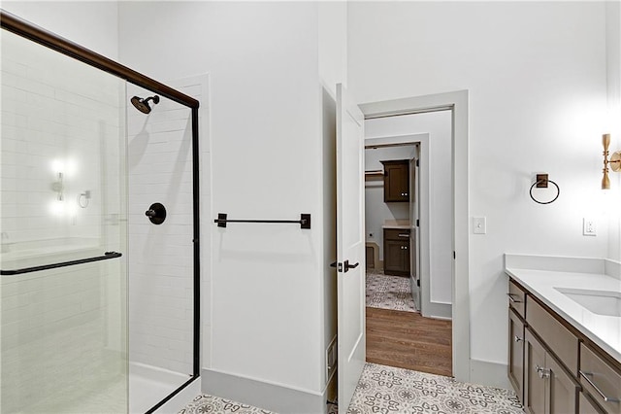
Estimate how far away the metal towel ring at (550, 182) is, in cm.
215.8
